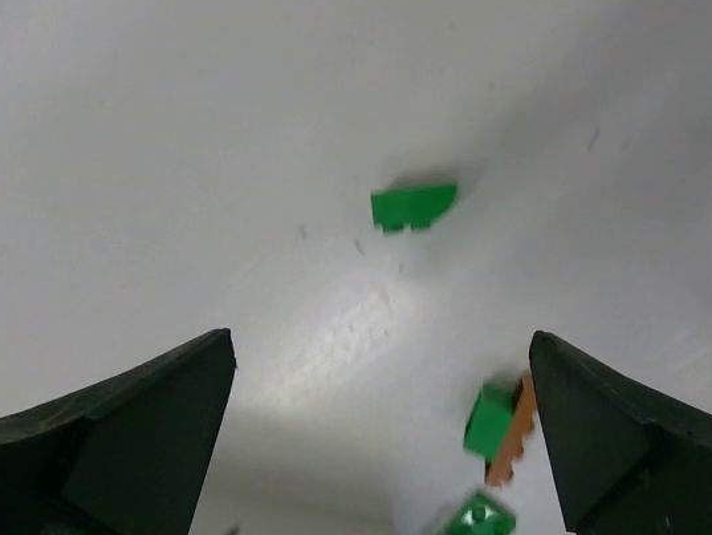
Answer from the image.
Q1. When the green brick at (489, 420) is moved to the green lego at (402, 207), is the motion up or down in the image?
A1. Up

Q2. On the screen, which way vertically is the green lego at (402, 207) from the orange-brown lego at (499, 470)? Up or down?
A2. Up

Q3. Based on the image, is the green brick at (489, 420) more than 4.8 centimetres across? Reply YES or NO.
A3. NO

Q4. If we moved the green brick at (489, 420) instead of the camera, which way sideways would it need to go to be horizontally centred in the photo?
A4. Left

